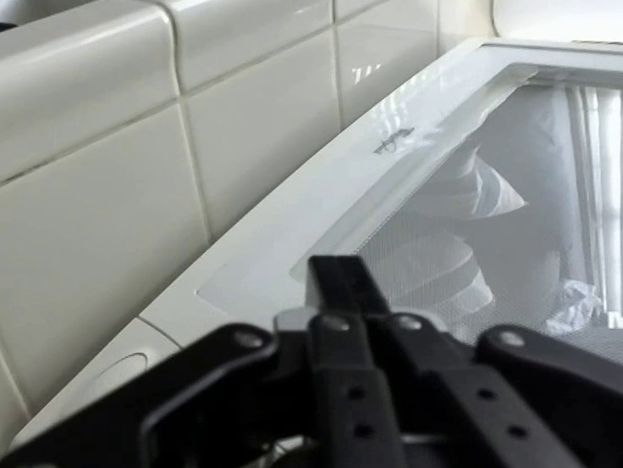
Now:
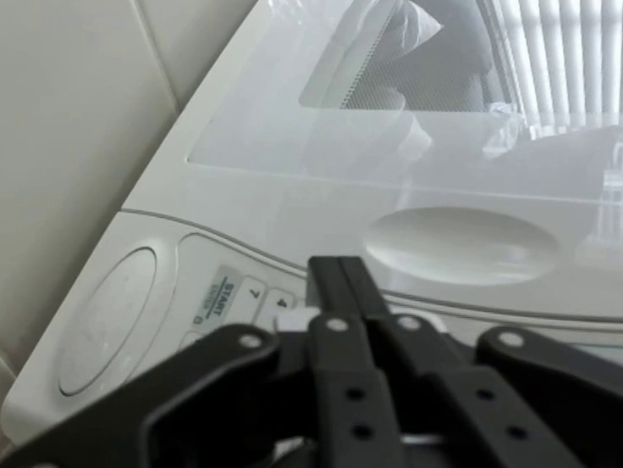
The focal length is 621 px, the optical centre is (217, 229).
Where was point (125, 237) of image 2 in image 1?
[130, 343]
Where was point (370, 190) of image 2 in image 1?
hidden
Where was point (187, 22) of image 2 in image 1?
[234, 178]
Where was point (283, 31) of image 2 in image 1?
[304, 204]
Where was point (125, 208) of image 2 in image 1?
[140, 317]
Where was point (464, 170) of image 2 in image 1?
hidden
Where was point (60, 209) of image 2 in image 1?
[94, 305]
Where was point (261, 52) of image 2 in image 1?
[281, 218]
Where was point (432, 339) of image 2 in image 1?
on the gripper
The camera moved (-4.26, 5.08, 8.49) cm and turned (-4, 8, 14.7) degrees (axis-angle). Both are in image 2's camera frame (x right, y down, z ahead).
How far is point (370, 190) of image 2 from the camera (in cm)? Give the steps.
Same point in image 1: hidden, so can't triangulate
Estimated depth ≈ 23.1 cm
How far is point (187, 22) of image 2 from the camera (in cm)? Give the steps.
Same point in image 1: (234, 178)
Lens distortion: small
With the camera's turn undone = (234, 178) rotated by (4, -8, -14.7) degrees = (128, 142)
Shift in y = 142 - 22 = 120 px
Pixels from centre = 142 - 229 = -87 px
Depth = (focal length × move down - pixels from centre × move ahead) / shift = (621 × 5.08 - (-87) × 8.49) / 120 = (3154.68 - (-738.63)) / 120 = 3893.31 / 120 = 32.4 cm
